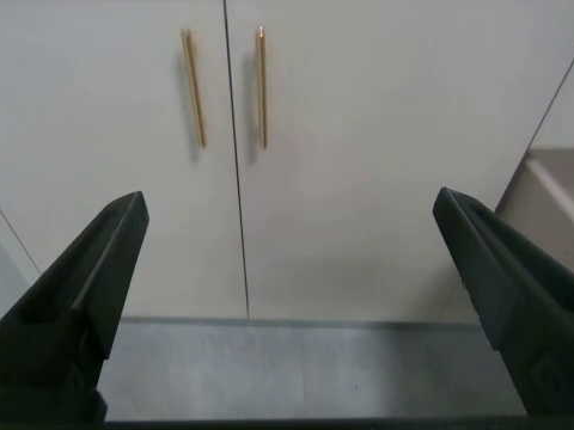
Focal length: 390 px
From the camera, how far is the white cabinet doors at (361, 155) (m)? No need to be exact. 0.55 m
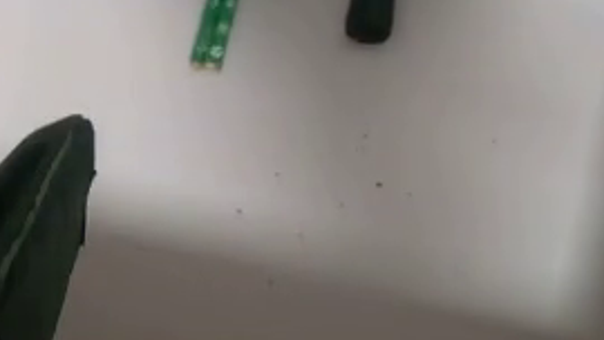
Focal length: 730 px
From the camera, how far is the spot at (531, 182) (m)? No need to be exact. 0.35 m
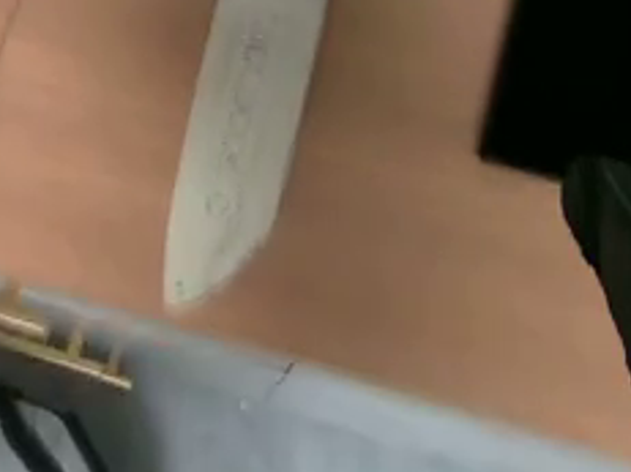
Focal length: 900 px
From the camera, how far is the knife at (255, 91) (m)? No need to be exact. 0.34 m
